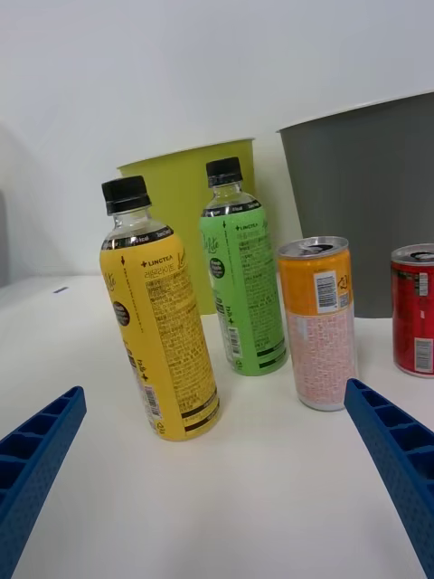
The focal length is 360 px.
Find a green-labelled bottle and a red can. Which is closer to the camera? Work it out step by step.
Green-labelled bottle: pixel (239, 254), depth ≈ 30.8 cm
Red can: pixel (411, 272), depth ≈ 27.4 cm
Comparison: 27.4 < 30.8
Answer: red can
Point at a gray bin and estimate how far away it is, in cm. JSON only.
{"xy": [377, 179], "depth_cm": 34.9}
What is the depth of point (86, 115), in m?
0.699
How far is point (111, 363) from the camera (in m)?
0.439
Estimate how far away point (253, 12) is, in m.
0.502
